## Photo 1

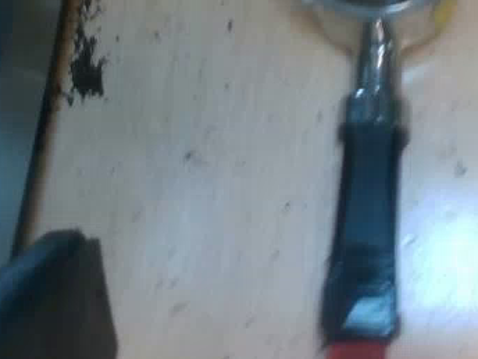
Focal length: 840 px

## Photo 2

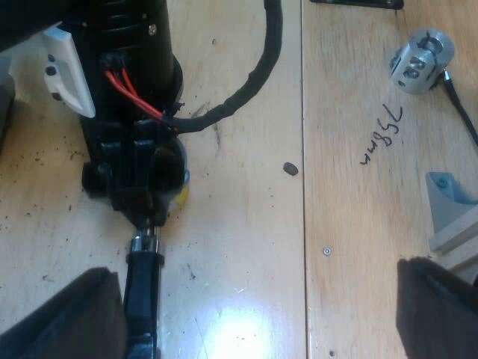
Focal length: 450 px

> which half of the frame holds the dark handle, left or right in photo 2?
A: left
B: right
A
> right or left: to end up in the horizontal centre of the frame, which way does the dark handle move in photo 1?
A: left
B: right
A
